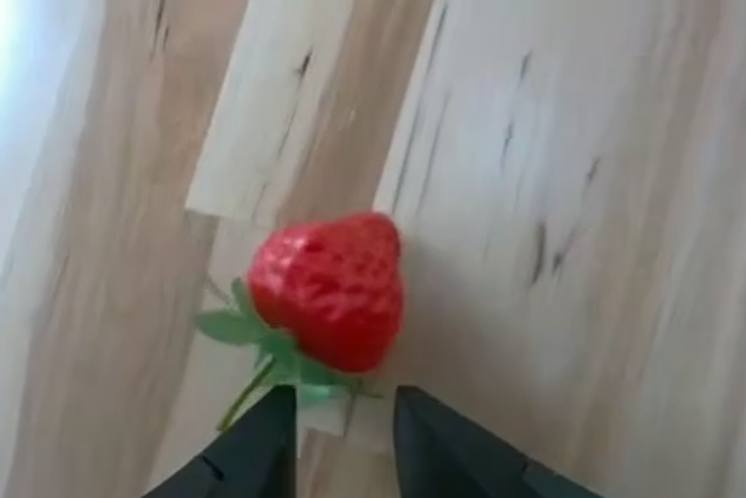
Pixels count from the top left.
In gripper coordinates, how is the red strawberry at (328, 290) offset from the fingertips, in inches? -> left by 0.2, up by 1.1, back by 0.2
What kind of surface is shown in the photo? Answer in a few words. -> A light wood-grain surface
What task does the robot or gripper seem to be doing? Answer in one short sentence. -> It seems to be reaching to pick up a strawberry.
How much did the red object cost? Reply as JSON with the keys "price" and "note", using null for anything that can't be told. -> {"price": null, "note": "The price can't be told from the photo."}
